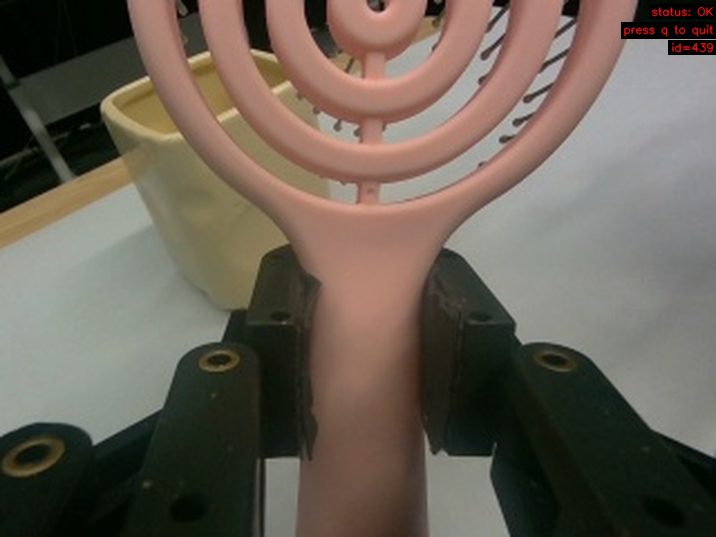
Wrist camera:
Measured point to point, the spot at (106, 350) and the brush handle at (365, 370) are 21.7 centimetres apart.
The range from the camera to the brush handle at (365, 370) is 9.0 centimetres.
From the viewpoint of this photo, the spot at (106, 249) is 31.9 centimetres away.
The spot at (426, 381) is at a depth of 9.1 centimetres.
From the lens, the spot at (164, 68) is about 7.3 centimetres away.
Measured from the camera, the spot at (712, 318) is 23.7 centimetres away.
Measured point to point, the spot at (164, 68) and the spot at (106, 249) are 28.6 centimetres apart.
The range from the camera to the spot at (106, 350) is 25.4 centimetres.
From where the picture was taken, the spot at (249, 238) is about 22.8 centimetres away.
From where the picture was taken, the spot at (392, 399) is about 9.2 centimetres away.
